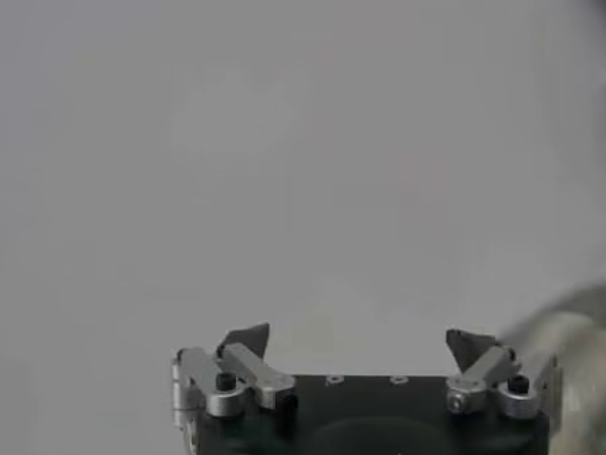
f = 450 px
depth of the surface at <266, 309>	55.4 cm
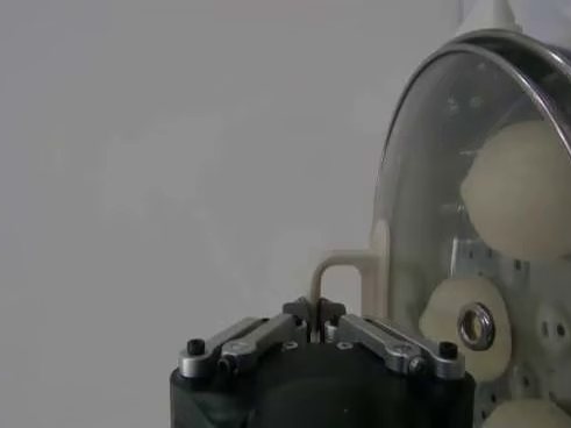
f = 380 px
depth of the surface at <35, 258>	55.7 cm
